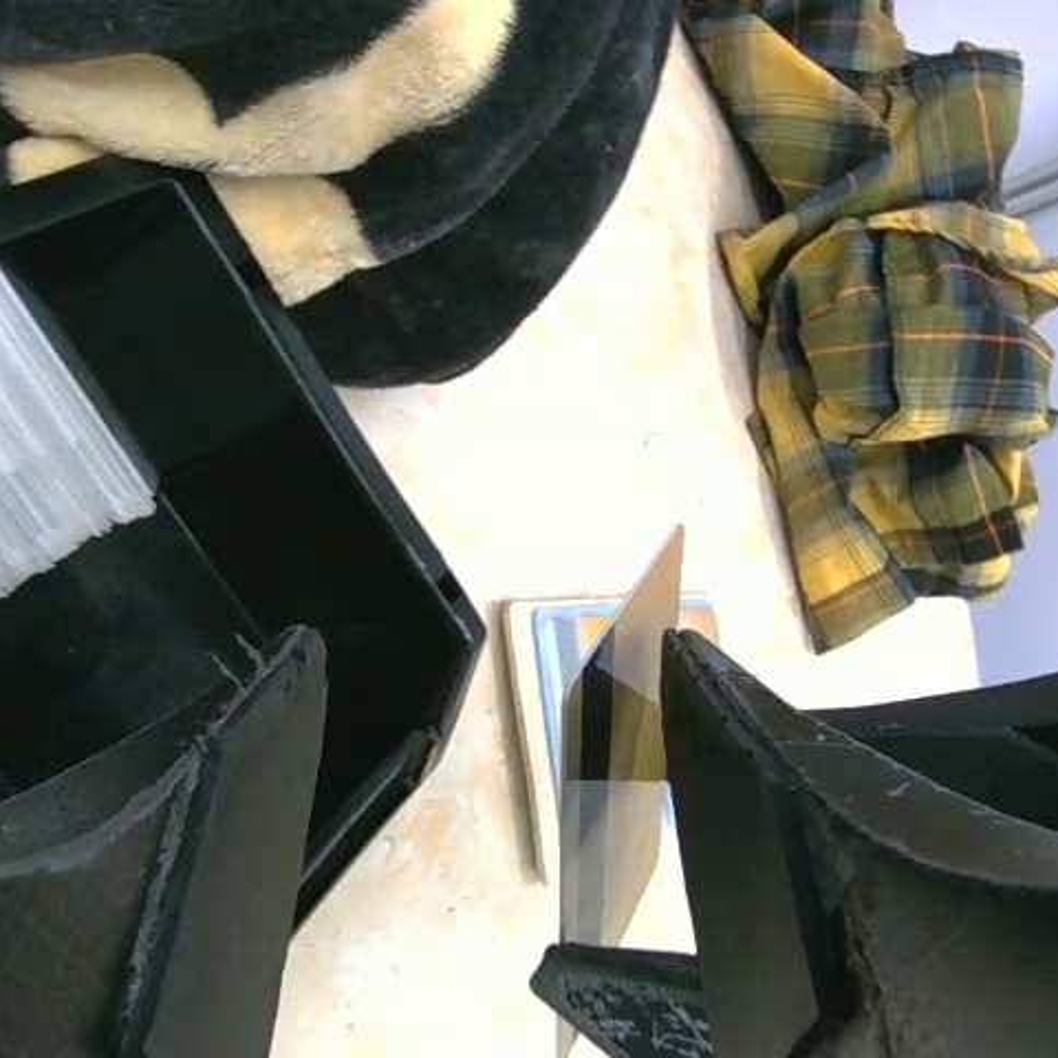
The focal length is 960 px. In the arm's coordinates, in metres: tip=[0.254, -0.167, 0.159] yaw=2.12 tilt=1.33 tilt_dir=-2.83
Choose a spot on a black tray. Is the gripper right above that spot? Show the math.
Black tray: at (283, 541)
Going straight down, the gripper lands at: (97, 746)
Error right in the image ~ 0.027 m
Error up in the image ~ 0.053 m
Image right, in the arm's axes = (cos(yaw), sin(yaw)) = (cos(2.12), sin(2.12)) = (-0.522, 0.853)
Image up, in the arm's axes = (-sin(yaw), cos(yaw)) = (-0.853, -0.522)
Move = error right * image right + error up * image up = 0.027 * (-0.522, 0.853) + 0.053 * (-0.853, -0.522) = (-0.059, -0.005) m
New position = tip + move = (0.254, -0.167) + (-0.059, -0.005) = (0.195, -0.172) m
Length of the move = sqrt((-0.059)**2 + (-0.005)**2) = 0.059 m
Lined up (within 0.02 m)? 0.059 >= 0.02, so no
